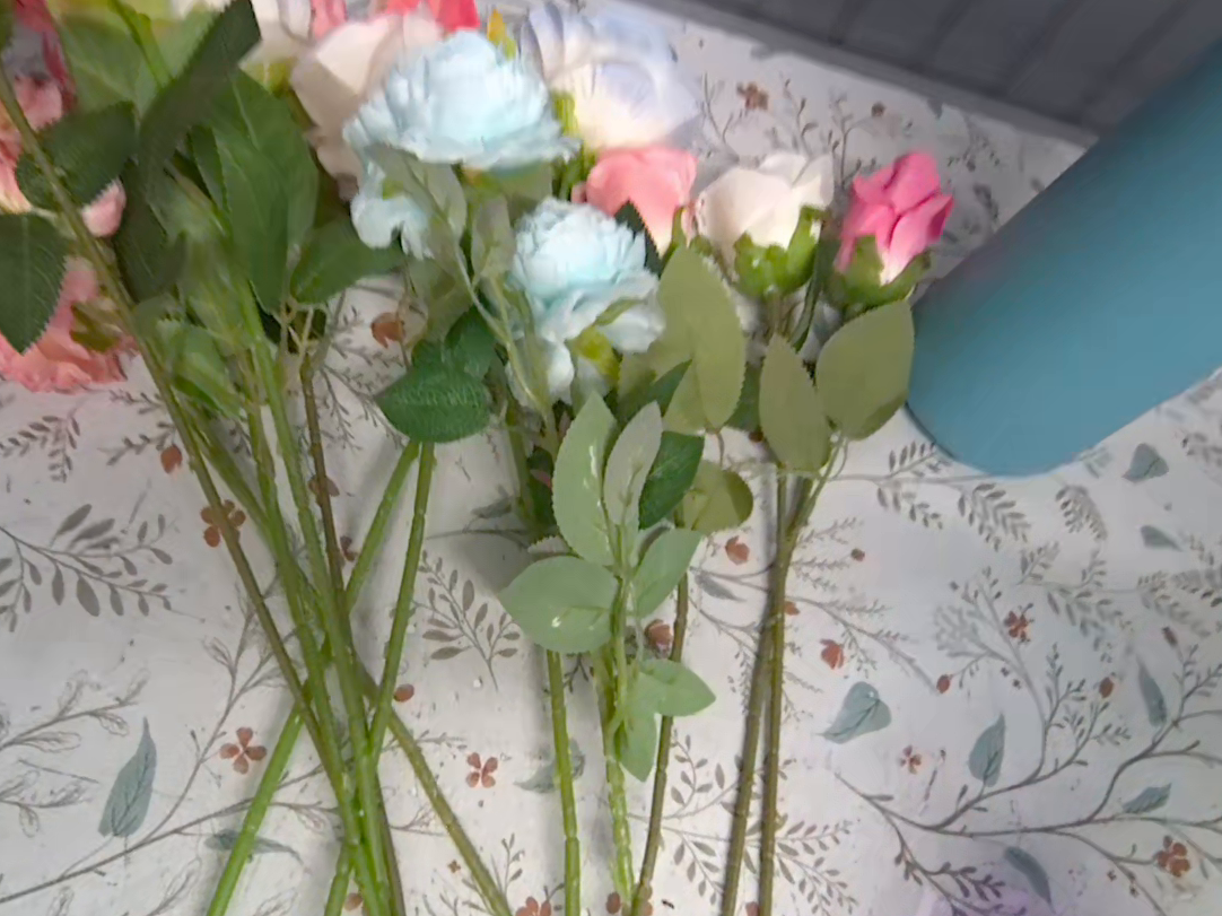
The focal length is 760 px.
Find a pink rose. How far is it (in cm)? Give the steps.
Pixel: (649, 176)
Edges: (595, 164), (686, 205)
Span in the image = sqrt((686 - 595)**2 + (205 - 164)**2) = 100 px
Physical span ~ 4.3 cm
Distance = focal length * physical span / span in the image = 760 * 4.3 / 100 = 32.7 cm
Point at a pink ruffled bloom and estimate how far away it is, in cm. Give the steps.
Pixel: (898, 204)
Edges: (852, 200), (942, 232)
Span in the image = sqrt((942 - 852)**2 + (232 - 200)**2) = 96 px
Physical span ~ 4.2 cm
Distance = focal length * physical span / span in the image = 760 * 4.2 / 96 = 33.2 cm
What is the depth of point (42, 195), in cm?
25.6
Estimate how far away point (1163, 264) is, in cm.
26.2
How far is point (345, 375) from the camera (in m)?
0.317
